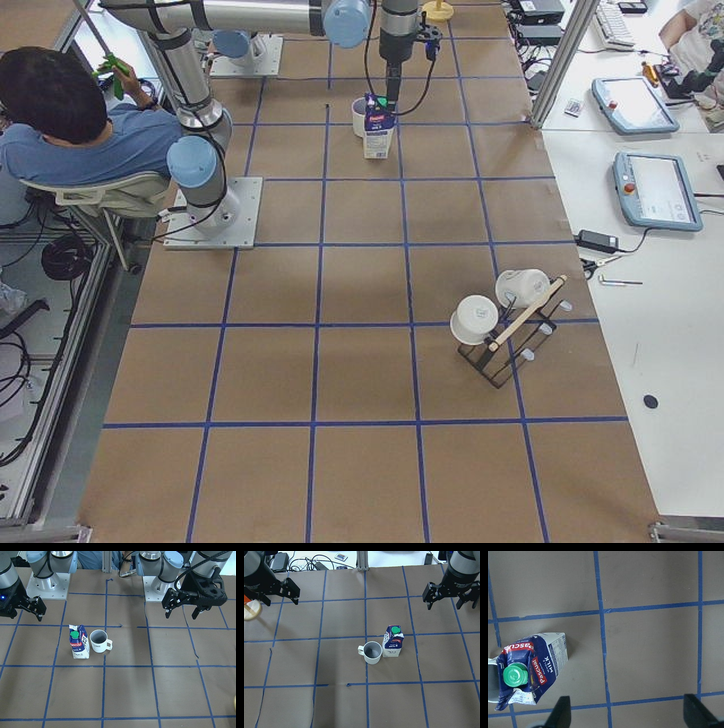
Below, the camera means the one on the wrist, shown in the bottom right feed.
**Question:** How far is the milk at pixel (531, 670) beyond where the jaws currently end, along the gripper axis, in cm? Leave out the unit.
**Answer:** 10.9

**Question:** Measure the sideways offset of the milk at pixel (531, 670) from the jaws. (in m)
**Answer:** left by 0.130

